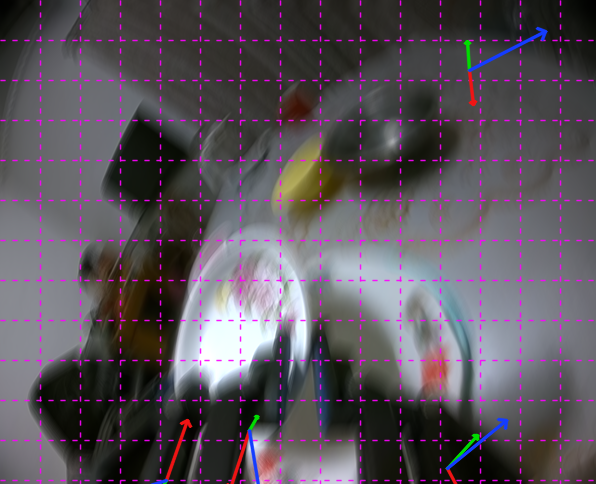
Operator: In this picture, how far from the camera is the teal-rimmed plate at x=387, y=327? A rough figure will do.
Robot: 15 cm
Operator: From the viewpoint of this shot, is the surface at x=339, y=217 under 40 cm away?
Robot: yes
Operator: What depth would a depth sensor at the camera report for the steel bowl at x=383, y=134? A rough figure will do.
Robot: 33 cm
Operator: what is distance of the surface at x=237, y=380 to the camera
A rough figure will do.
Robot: 7 cm
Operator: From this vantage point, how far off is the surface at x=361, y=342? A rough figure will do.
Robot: 16 cm
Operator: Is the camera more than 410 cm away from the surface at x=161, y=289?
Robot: no
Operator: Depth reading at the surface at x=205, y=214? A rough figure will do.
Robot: 241 cm
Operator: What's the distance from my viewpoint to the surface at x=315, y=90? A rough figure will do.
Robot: 160 cm
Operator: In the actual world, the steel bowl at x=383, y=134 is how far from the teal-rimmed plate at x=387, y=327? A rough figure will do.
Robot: 30 cm
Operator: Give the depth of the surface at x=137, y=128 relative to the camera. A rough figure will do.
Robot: 169 cm
